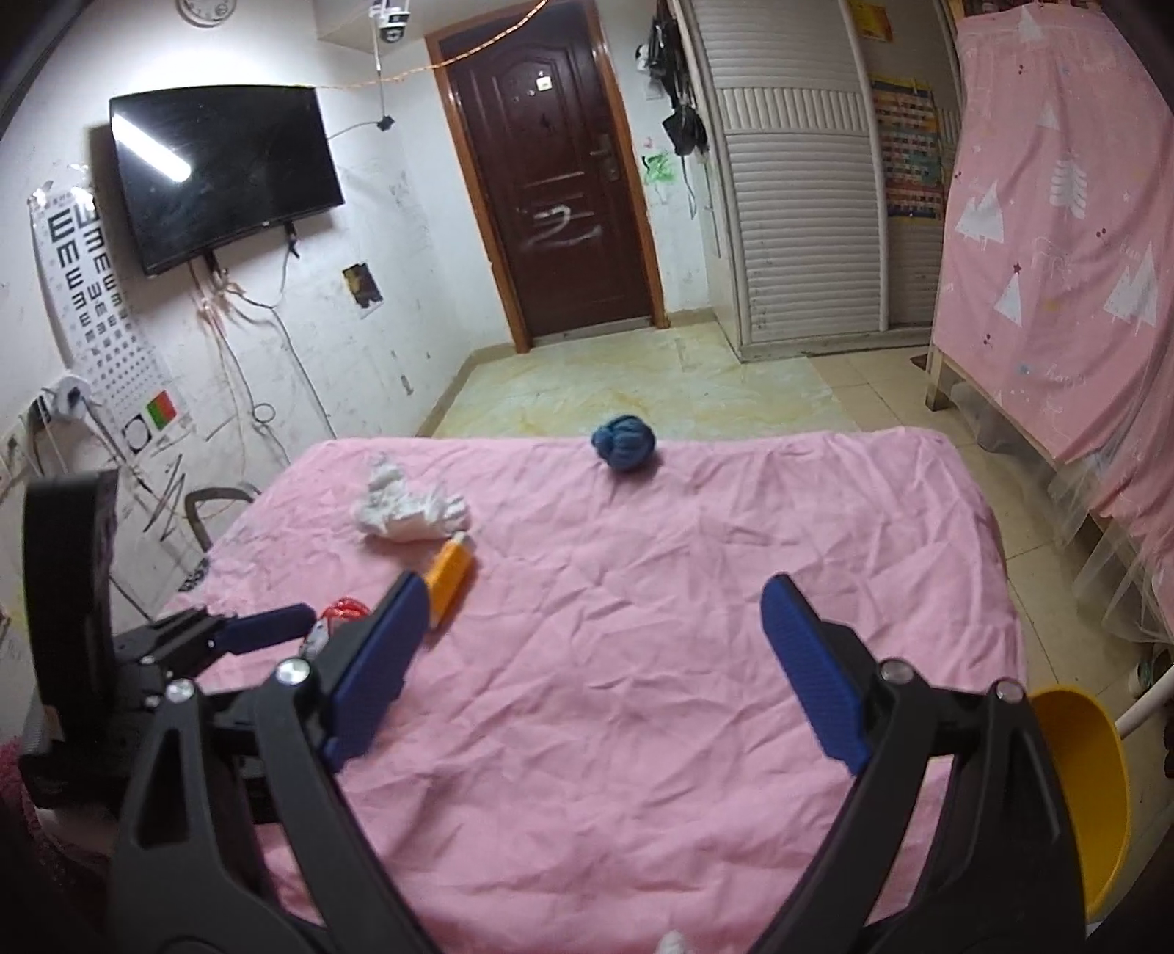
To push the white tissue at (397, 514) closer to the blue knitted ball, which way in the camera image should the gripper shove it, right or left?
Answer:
Right.
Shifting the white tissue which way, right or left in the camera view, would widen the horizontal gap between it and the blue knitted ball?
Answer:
Left.
